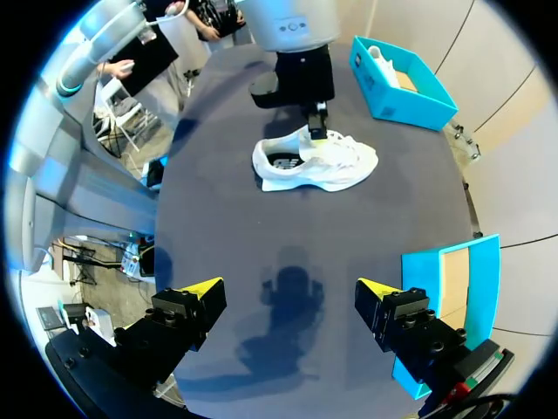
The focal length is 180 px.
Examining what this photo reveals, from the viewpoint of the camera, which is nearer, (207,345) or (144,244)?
(207,345)

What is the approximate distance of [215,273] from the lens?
1.263 feet

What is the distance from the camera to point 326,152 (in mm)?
348

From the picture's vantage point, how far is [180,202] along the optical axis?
1.393 ft

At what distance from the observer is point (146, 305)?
3.434 ft

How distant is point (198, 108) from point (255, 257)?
533mm

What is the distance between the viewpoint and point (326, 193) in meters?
0.42

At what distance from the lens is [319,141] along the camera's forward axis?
0.35 metres

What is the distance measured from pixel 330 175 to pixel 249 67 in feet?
1.92

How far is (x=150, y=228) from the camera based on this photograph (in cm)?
71.0

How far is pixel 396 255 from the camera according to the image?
386mm

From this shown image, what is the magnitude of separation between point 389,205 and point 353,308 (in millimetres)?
263

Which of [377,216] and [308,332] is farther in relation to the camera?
[377,216]

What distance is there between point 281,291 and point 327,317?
0.12 meters

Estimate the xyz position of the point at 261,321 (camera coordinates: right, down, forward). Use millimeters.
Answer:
(-68, 241, 360)

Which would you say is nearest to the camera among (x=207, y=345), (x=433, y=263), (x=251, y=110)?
(x=433, y=263)

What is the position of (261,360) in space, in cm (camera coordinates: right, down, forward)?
(-7.0, 35.2, 33.5)

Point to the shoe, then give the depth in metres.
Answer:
(317, 161), 0.338 metres
